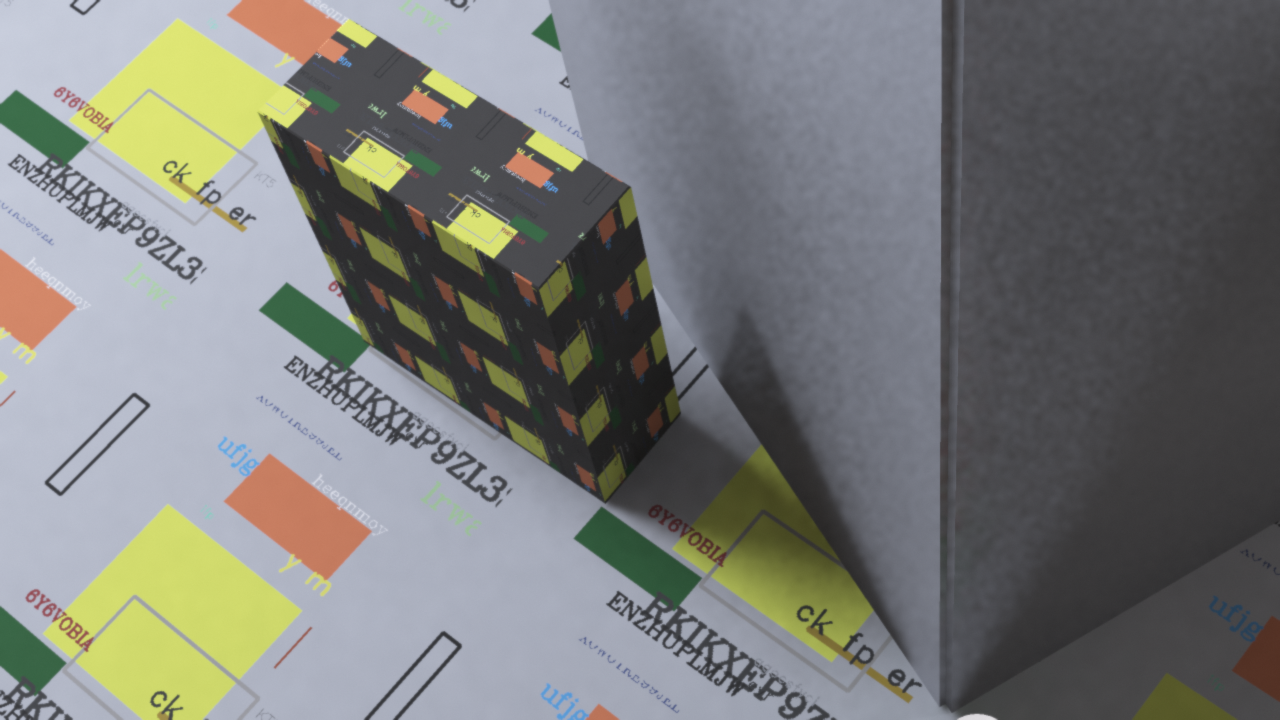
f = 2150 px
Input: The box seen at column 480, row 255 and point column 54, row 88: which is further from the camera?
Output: Point column 54, row 88, it's more distant.
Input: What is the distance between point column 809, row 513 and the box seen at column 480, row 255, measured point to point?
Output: It's about 0.254 m.
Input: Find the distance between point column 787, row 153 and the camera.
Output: Point column 787, row 153 sits about 0.798 m away.
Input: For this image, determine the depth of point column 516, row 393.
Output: 1.079 m from the camera.
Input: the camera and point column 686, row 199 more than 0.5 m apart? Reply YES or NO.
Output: YES.
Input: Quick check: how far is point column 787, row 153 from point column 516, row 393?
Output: About 0.318 m apart.
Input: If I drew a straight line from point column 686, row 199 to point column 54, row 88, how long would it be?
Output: It comes to 0.497 m.
